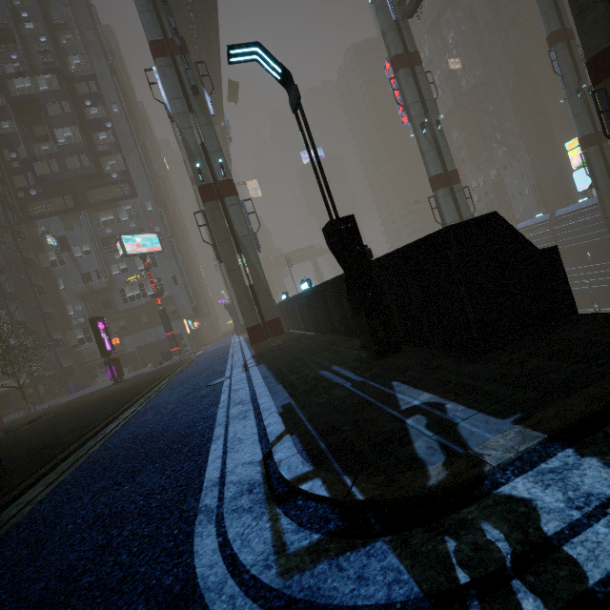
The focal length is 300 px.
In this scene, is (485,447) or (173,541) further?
(173,541)

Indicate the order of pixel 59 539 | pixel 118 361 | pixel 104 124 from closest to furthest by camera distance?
pixel 59 539
pixel 118 361
pixel 104 124

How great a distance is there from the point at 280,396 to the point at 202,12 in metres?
36.6

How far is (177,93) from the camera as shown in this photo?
18.3 m

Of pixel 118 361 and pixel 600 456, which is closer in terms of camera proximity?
pixel 600 456

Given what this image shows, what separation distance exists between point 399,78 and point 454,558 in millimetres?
27652

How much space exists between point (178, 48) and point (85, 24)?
30.7 metres

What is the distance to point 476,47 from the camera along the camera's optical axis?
5825cm

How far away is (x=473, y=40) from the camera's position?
58156 mm

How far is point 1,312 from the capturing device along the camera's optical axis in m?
32.0

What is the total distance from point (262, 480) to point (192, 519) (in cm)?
73

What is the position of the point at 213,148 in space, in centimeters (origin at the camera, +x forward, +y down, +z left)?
(1861, -957, 561)

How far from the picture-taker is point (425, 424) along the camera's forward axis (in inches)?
126

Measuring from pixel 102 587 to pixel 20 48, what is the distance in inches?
1969

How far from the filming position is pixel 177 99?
720 inches

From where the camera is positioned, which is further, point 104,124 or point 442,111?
point 442,111

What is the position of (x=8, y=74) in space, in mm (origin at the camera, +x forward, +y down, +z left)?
(32031, -24174, 31180)

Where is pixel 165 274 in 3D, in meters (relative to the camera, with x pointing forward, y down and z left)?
(35.81, -3.64, 16.40)

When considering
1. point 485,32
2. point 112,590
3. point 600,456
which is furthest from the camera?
point 485,32

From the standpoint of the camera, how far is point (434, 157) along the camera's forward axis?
2206 cm

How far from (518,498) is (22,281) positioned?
44149 mm

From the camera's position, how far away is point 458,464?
2.42 meters

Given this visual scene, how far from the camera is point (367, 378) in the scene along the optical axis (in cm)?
527
